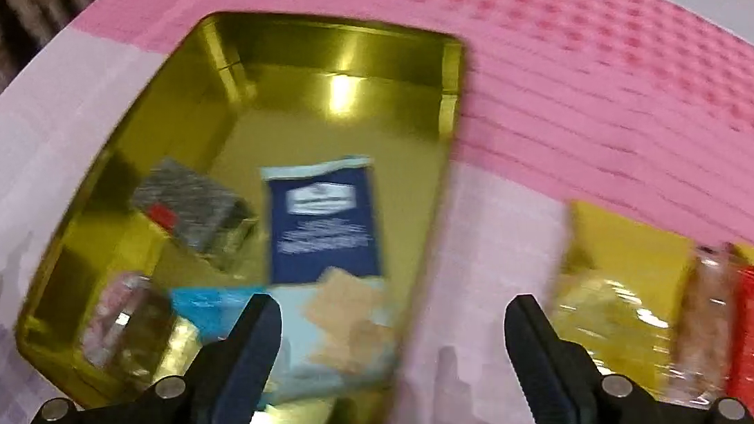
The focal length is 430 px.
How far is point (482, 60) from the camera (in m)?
0.283
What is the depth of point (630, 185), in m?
0.227
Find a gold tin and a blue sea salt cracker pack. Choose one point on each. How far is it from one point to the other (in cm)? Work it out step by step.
Gold tin: pixel (253, 91), depth ≈ 27.0 cm
Blue sea salt cracker pack: pixel (326, 257), depth ≈ 19.1 cm
Offset across the image ≈ 11.6 cm
Depth offset = 27.0 - 19.1 = 7.9 cm
Total distance = √(offset across the image² + depth offset²) = √(11.6² + 7.9²) = 14.0 cm
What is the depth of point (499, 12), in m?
0.315
